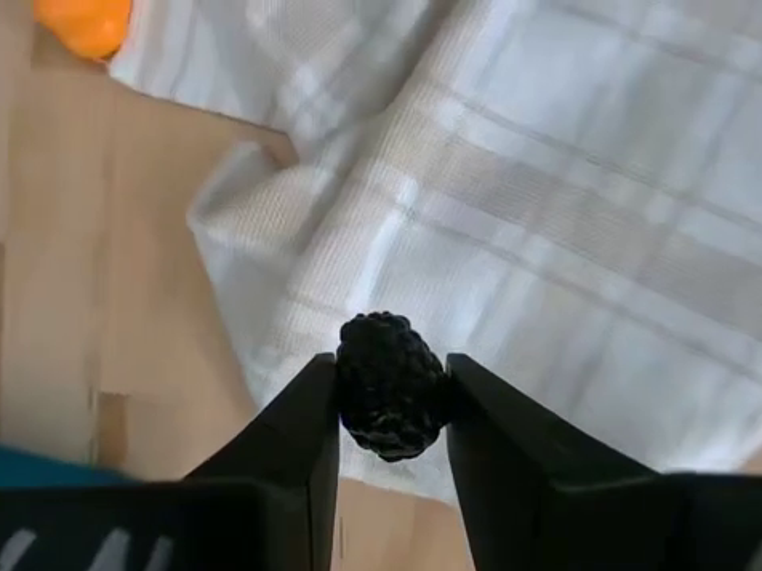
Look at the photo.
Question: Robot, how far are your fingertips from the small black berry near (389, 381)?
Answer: 1.4 centimeters

